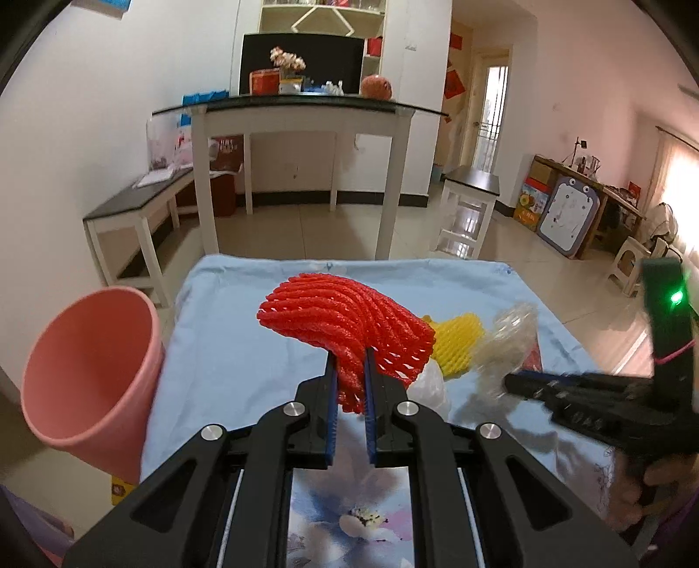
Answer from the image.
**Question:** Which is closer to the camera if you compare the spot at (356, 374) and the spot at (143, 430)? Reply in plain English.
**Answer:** The spot at (356, 374) is the nearer one.

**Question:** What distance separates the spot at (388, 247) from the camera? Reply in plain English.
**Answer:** I'd estimate 946 mm.

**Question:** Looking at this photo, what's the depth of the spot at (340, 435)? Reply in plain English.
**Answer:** The depth is 192 mm.

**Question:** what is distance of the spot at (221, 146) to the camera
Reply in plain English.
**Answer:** Roughly 1410 mm from the viewpoint.

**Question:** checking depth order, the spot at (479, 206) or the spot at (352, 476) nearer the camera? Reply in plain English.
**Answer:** The spot at (352, 476), by the look of it.

